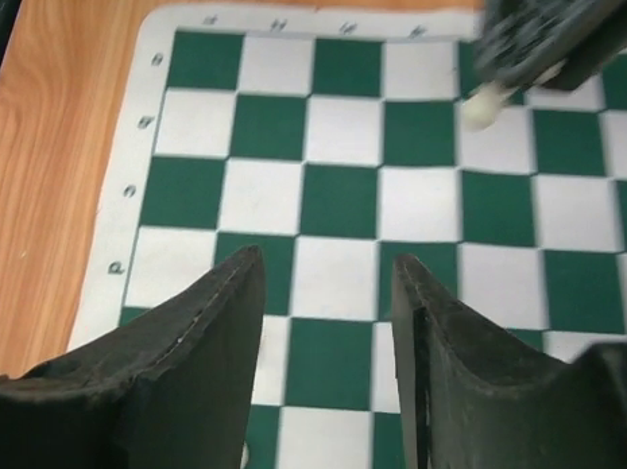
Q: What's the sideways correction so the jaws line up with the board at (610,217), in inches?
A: right by 5.0in
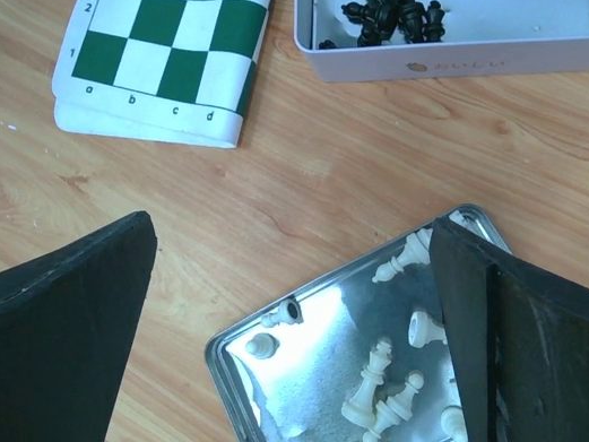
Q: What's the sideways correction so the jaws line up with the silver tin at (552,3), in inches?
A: right by 6.2in
